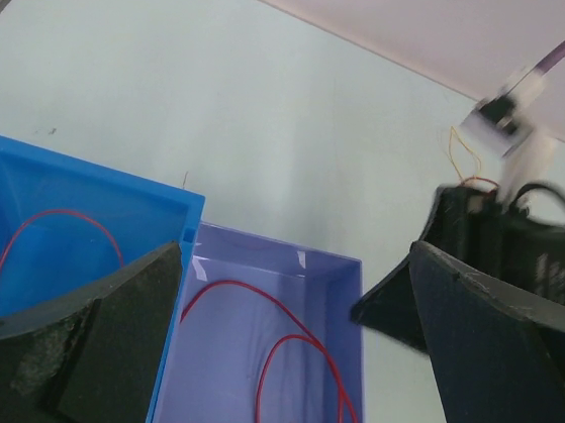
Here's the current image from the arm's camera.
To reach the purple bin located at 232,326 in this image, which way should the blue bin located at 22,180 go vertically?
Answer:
Down
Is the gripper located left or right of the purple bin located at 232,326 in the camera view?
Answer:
Right
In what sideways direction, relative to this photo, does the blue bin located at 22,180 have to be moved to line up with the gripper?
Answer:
Right
